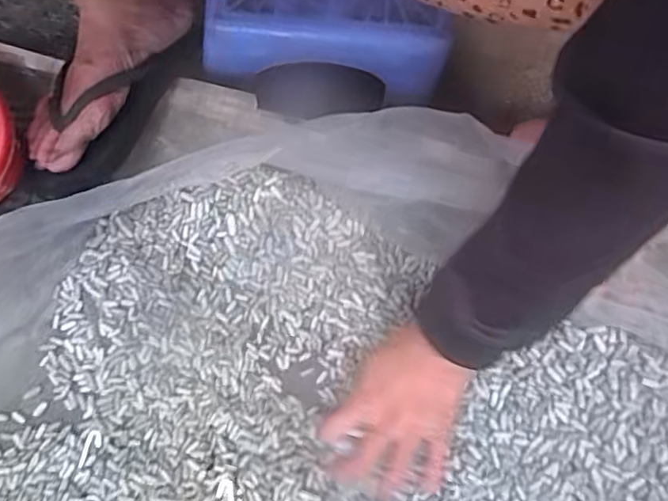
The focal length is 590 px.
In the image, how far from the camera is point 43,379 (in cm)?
50.1

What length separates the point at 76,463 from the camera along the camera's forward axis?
48.9 cm

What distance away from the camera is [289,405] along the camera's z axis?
1.720ft

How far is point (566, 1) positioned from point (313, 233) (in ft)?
0.827

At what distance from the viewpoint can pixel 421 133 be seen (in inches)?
17.93

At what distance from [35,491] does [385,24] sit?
0.484 metres

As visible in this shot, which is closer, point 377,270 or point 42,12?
point 377,270

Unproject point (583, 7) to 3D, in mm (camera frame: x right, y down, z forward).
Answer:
(150, -148, 362)

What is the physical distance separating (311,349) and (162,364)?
0.129 meters

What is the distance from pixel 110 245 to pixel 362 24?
0.291 metres

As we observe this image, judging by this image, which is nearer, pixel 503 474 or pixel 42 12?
pixel 503 474

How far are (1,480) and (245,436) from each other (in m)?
0.203

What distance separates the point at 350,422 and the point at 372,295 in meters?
0.103

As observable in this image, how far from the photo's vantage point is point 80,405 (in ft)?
1.650

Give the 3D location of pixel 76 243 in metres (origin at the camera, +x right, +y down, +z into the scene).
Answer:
(-0.229, -0.007, 0.502)

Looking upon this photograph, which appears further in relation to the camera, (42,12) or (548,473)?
(42,12)

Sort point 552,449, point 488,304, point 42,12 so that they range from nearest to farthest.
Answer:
point 488,304, point 552,449, point 42,12

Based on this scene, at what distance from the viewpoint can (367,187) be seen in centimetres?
47.4

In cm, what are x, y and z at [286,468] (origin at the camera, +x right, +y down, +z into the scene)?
(-4.2, 17.9, 51.3)

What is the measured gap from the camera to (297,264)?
51.5 cm

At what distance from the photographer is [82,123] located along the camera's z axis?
1.479ft

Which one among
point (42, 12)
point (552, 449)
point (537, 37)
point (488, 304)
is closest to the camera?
point (488, 304)

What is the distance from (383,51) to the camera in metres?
0.516
